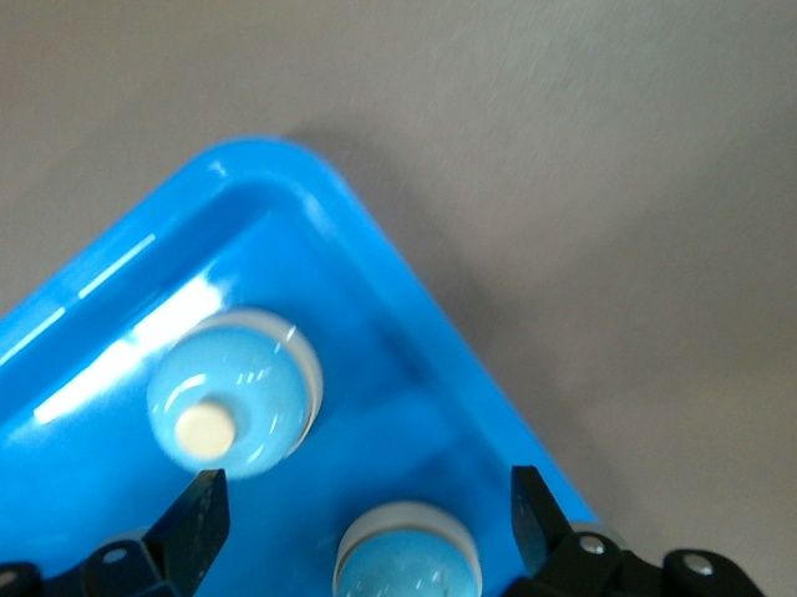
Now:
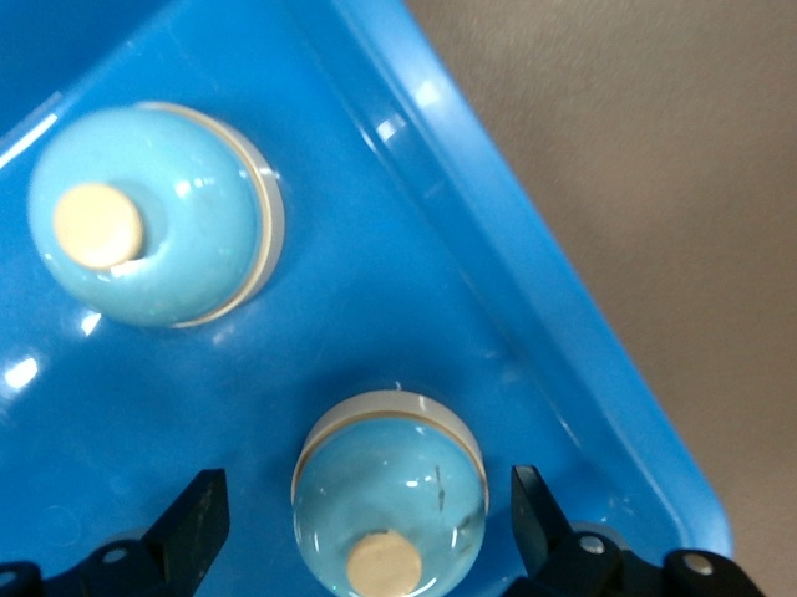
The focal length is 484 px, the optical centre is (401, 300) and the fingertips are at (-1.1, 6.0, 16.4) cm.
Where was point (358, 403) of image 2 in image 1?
[382, 515]
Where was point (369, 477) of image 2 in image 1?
[392, 579]
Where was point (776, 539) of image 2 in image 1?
out of view
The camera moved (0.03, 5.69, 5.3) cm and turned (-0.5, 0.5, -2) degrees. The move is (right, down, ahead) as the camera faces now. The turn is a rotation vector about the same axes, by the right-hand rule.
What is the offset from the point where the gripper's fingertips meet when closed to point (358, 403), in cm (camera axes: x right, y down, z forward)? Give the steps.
Match in image 1: (382, 515)
Lens distortion: small
Corrected for the turn = (382, 515) rotated by (0.5, -0.5, 2) degrees = (370, 509)
Shift in y = 509 − 403 = 106 px
Pixels from centre = 509 − 300 = 209 px
Depth = (focal length × move down − pixels from centre × move ahead) ÷ shift = (484 × 5.69 − 209 × 5.3) ÷ 106 = (2753.96 − 1107.7) ÷ 106 = 1646.26 ÷ 106 = 15.5 cm
Right of the camera = (x − centre x) × depth ÷ focal length = (358 − 401) × 15.5 ÷ 484 = -1.4 cm
Down from the camera = (y − centre y) × depth ÷ focal length = (403 − 300) × 15.5 ÷ 484 = 3.3 cm
From the fingertips = (right, down, depth) − fingertips = (-1.4, 3.3, 15.5) − (-1.1, 6.0, 16.4) = (-0.3, -2.7, -0.9) cm
Would closing now pinch that exact spot? no
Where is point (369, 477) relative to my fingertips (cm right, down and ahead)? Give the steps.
Match in image 1: (392, 579)
Lens distortion: small
Corrected for the turn = (392, 579) rotated by (0.5, -0.5, 2) degrees = (378, 573)
Shift in y = 573 − 477 = 96 px
Pixels from centre = 573 − 300 = 273 px
Depth = (focal length × move down − pixels from centre × move ahead) ÷ shift = (484 × 5.69 − 273 × 5.3) ÷ 96 = (2753.96 − 1446.9) ÷ 96 = 1307.06 ÷ 96 = 13.6 cm
Right of the camera = (x − centre x) × depth ÷ focal length = (369 − 401) × 13.6 ÷ 484 = -0.9 cm
Down from the camera = (y − centre y) × depth ÷ focal length = (477 − 300) × 13.6 ÷ 484 = 5.0 cm
From the fingertips = (right, down, depth) − fingertips = (-0.9, 5.0, 13.6) − (-1.1, 6.0, 16.4) = (0.2, -1.0, -2.8) cm
Would closing now pinch that exact spot? maybe
